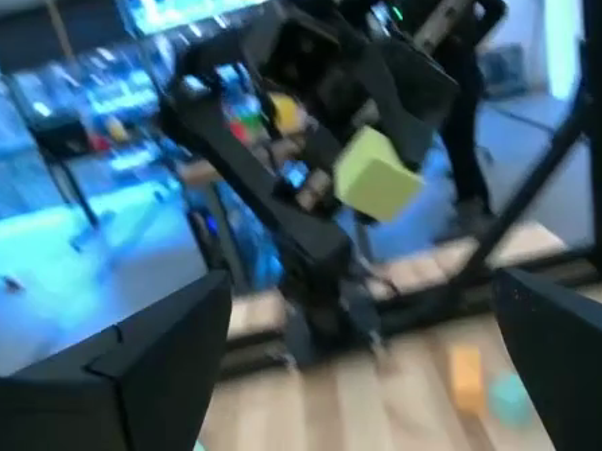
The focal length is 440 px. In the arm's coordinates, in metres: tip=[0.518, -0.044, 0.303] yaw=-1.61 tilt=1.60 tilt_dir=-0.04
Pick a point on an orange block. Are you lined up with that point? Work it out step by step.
Orange block: at (467, 374)
Going straight down, the gripper lands: below the image
Error right in the image ≈ 0.070 m
Error up in the image ≈ 0.260 m
Image right, in the arm's axes = (cos(yaw), sin(yaw)) = (cos(-1.61), sin(-1.61)) = (-0.039, -0.999)
Image up, in the arm's axes = (-sin(yaw), cos(yaw)) = (0.999, -0.039)
Move = error right * image right + error up * image up = 0.070 * (-0.039, -0.999) + 0.260 * (0.999, -0.039) = (0.257, -0.080) m
Target = tip + move = (0.518, -0.044) + (0.257, -0.080) = (0.775, -0.124) m
Distance to move = sqrt(0.257^2 + (-0.080)^2) = 0.269 m
Lined up (within 0.02 m)? 0.269 >= 0.02, so no
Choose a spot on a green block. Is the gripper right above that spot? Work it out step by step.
Green block: at (377, 187)
Going straight down, the gripper lands: below the image
Error right in the image ≈ 0.016 m
Error up in the image ≈ 0.105 m
Image right, in the arm's axes = (cos(yaw), sin(yaw)) = (cos(-1.61), sin(-1.61)) = (-0.039, -0.999)
Image up, in the arm's axes = (-sin(yaw), cos(yaw)) = (0.999, -0.039)
Move = error right * image right + error up * image up = 0.016 * (-0.039, -0.999) + 0.105 * (0.999, -0.039) = (0.104, -0.020) m
Target = tip + move = (0.518, -0.044) + (0.104, -0.020) = (0.622, -0.064) m
Distance to move = sqrt(0.104^2 + (-0.020)^2) = 0.106 m
Lined up (within 0.02 m)? 0.106 >= 0.02, so no
